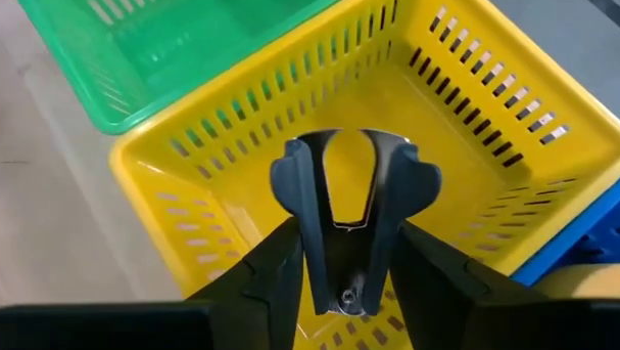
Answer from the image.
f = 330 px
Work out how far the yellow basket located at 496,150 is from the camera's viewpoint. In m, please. Roughly 0.159 m.
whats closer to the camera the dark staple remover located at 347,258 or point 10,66 The dark staple remover located at 347,258 is the nearer one.
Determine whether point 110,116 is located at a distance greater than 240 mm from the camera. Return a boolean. false
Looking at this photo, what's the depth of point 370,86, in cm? Its depth is about 17.8 cm.
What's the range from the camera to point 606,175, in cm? It's roughly 10.7 cm from the lens.
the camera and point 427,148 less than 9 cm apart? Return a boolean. false
